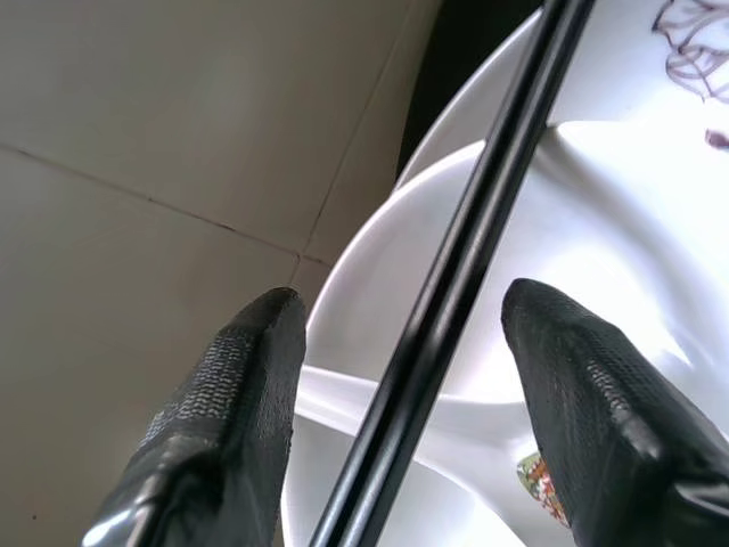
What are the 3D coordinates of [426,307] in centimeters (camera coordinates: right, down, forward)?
(1.4, 0.9, 10.6)

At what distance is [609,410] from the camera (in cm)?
6.2

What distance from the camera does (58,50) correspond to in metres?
0.186

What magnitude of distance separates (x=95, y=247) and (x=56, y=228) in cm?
1.8

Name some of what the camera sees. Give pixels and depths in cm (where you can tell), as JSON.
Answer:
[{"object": "white spoon", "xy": [342, 389]}, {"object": "chopsticks", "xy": [472, 228], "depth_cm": 11.0}, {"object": "small white bowl", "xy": [604, 217], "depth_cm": 14.1}]

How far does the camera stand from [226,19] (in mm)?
214

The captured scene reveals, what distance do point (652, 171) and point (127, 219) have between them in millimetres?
214

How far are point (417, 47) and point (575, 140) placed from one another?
169 mm

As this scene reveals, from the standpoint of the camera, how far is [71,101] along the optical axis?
19.4 cm

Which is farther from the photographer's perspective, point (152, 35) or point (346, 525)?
point (152, 35)

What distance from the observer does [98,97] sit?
0.198 metres

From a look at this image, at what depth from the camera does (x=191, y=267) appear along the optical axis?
244mm

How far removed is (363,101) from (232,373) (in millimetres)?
227

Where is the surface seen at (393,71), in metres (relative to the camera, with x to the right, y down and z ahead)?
(0.017, -0.113, 0.265)

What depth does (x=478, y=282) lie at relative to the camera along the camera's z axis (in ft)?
0.353

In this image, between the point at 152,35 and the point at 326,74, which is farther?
the point at 326,74

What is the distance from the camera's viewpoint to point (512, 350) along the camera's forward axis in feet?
0.356

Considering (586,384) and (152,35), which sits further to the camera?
(152,35)
